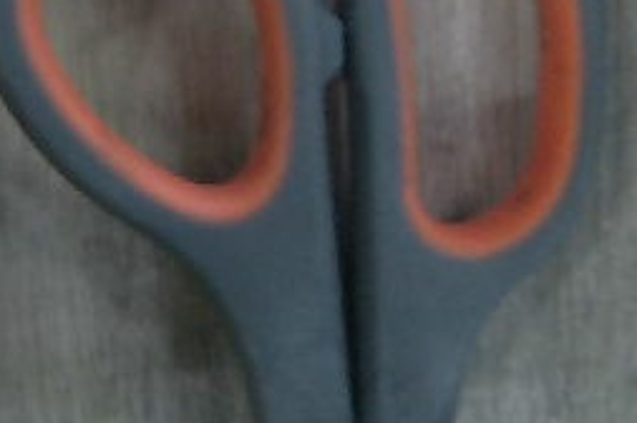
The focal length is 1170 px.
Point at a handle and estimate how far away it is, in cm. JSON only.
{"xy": [431, 275], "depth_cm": 15.2}
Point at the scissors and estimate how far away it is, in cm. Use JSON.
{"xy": [361, 308], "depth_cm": 15.3}
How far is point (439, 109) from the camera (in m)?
0.16
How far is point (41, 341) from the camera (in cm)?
16.9
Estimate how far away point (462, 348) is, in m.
0.16
